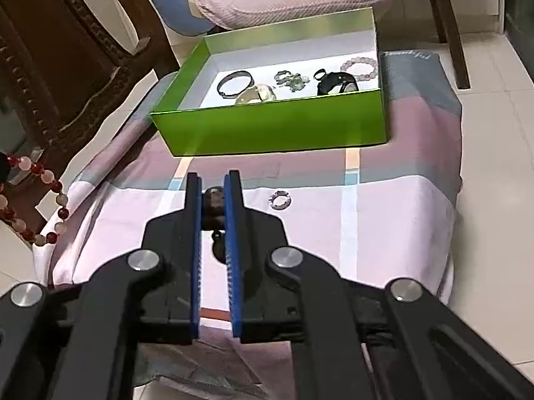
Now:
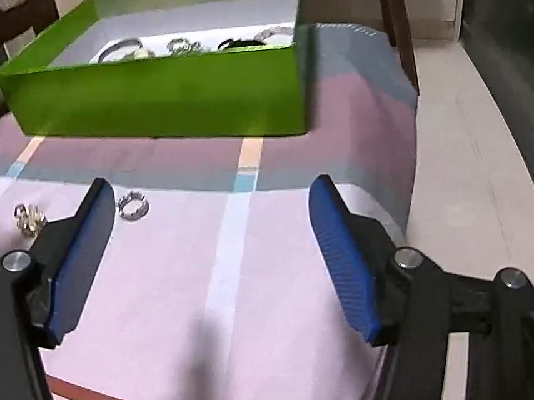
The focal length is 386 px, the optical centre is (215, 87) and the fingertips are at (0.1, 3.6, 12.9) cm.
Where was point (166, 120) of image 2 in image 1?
[285, 139]
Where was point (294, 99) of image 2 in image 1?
[378, 119]
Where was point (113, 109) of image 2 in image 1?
[244, 134]
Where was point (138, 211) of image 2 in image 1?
[285, 203]
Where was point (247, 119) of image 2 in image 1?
[345, 135]
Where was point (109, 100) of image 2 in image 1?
[240, 128]
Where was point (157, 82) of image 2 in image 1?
[276, 115]
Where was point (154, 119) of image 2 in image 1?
[276, 139]
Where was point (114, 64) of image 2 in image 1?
[240, 101]
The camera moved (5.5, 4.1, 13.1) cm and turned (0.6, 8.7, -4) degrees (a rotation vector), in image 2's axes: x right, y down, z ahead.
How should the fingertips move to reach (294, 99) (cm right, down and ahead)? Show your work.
Same point in image 1: (378, 119)
Lens distortion: too large to triangulate
Estimated depth ≈ 25.8 cm
Right of the camera = (x - centre x) * depth / focal length = (294 - 215) * 25.8 / 386 = 5.3 cm
Down from the camera = (y - centre y) * depth / focal length = (99 - 87) * 25.8 / 386 = 0.8 cm
From the fingertips = (right, down, depth) - fingertips = (5.3, 0.8, 25.8) - (0.1, 3.6, 12.9) = (5.2, -2.8, 12.9) cm
Between the fingers? no
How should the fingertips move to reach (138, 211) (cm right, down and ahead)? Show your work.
Same point in image 1: (285, 203)
Lens distortion: too large to triangulate
Estimated depth ≈ 24.2 cm
Right of the camera ≈ -5.1 cm
Down from the camera ≈ 8.2 cm
From the fingertips = (right, down, depth) - fingertips = (-5.1, 8.2, 24.2) - (0.1, 3.6, 12.9) = (-5.2, 4.6, 11.3) cm
Between the fingers? no
